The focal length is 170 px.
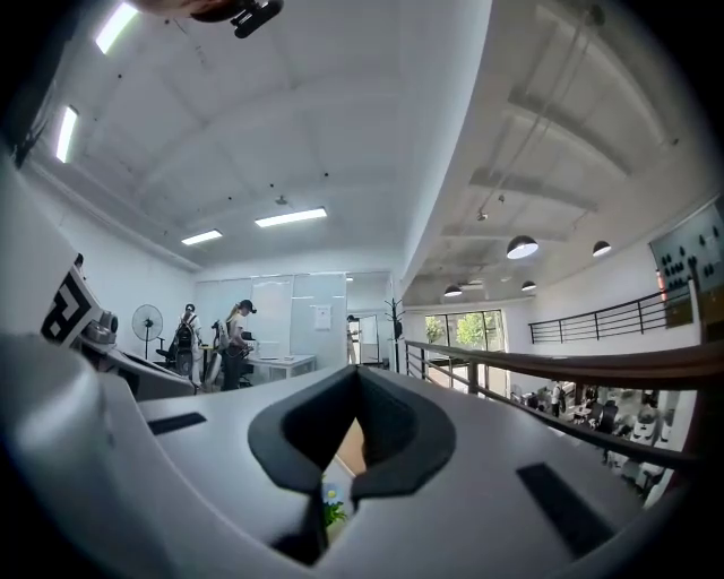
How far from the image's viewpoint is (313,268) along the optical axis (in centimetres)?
362.9

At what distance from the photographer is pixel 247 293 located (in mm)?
3647

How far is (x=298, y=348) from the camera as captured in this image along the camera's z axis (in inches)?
125.22

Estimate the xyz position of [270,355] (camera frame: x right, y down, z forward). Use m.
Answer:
(-1.344, 1.069, 2.355)

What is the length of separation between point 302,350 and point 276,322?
809 millimetres

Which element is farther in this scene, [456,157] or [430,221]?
[430,221]

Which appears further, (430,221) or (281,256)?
(281,256)

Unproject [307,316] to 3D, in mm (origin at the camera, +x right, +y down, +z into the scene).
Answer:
(-1045, 610, 3357)

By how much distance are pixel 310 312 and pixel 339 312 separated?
0.607m

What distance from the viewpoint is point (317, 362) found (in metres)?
3.095

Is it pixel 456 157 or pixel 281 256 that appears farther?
pixel 281 256

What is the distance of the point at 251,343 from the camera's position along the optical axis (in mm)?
2553

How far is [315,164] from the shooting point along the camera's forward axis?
253.5 cm

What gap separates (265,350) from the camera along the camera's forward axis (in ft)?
7.632

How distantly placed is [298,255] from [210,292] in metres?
2.789

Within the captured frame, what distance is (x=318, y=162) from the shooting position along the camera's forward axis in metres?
2.501

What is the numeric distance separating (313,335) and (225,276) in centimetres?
299.6
